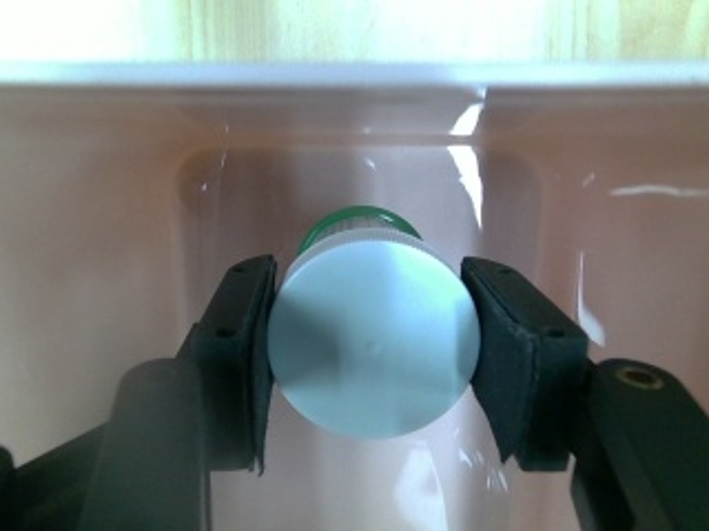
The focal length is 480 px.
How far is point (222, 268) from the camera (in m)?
0.193
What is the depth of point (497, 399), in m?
0.083
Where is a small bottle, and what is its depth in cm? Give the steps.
Position in the image: (373, 339)
Endpoints: (293, 405), (440, 258)
Size in pixels = √((440 − 293)² + (405 − 258)²) = 208 px
True size ≈ 3.9 cm
Distance from the camera = focal length × true size ÷ size in pixels = 480 × 3.9 ÷ 208 = 9.0 cm
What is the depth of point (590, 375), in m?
0.072
